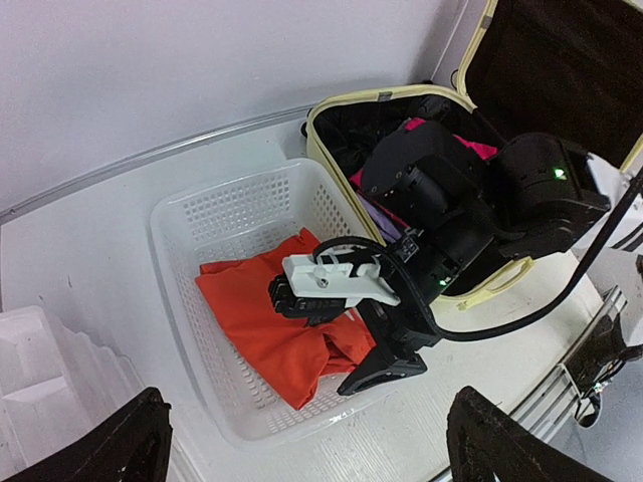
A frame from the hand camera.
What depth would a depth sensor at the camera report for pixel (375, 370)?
0.254 m.
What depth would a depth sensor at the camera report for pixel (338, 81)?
0.755 m.
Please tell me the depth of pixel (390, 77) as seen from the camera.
0.825 m.
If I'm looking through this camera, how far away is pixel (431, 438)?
0.420 m.
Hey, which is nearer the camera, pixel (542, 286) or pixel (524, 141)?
Pixel (524, 141).
